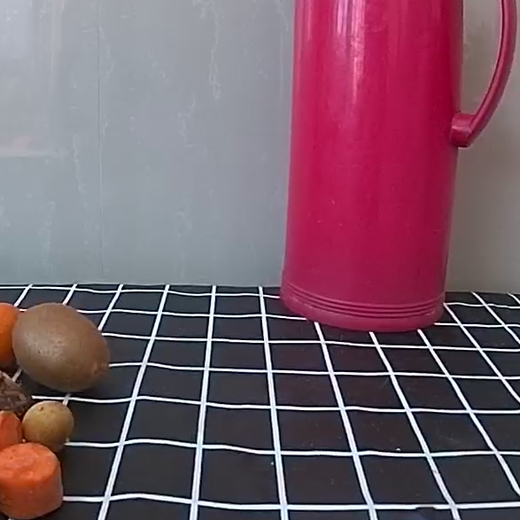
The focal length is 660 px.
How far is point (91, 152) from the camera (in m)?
0.56
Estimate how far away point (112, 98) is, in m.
0.54
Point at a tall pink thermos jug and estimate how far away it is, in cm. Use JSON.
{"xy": [381, 127], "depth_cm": 42.7}
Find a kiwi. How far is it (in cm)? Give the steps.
Location: (61, 346)
Endpoints: (23, 370), (93, 324)
Apparent size = sqrt((93 - 23)^2 + (370 - 324)^2) = 84 px
Physical size: about 4.8 cm
Distance from the camera = focal length * physical size / apparent size = 660 * 4.8 / 84 = 37.7 cm
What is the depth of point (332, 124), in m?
0.44
